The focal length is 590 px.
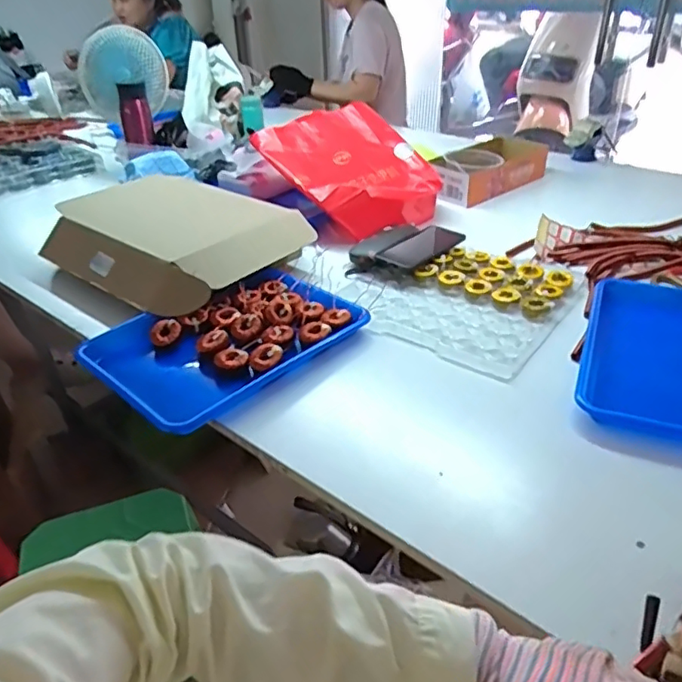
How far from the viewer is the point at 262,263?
3.075ft

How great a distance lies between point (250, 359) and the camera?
2.471 ft

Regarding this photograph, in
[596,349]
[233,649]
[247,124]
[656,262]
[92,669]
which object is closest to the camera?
[92,669]

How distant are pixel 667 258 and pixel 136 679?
3.079 feet

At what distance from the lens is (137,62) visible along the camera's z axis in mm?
1381

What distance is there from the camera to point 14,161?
1502 mm

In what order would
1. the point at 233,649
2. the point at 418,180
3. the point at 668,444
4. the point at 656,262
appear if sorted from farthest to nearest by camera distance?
the point at 418,180 > the point at 656,262 > the point at 668,444 > the point at 233,649

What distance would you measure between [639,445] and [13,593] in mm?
588

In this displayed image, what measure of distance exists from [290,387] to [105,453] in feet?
3.693

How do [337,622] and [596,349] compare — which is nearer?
[337,622]

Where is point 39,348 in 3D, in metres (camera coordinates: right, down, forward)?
(-0.862, 0.021, 1.679)

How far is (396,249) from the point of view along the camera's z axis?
100.6cm

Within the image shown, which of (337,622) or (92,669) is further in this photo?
(337,622)

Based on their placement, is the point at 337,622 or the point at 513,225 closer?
the point at 337,622

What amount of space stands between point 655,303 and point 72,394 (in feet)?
4.833

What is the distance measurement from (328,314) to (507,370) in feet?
0.829

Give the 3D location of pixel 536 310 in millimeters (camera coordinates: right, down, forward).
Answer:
(277, -43, 833)

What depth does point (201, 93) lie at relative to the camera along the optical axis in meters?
1.491

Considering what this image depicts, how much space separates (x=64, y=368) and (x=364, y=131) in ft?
3.539

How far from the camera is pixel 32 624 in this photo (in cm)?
27.0

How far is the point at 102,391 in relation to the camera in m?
1.685

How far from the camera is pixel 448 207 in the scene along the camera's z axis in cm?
117.5

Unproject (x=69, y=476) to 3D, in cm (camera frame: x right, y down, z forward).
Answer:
(-76.1, 37.9, 164.2)
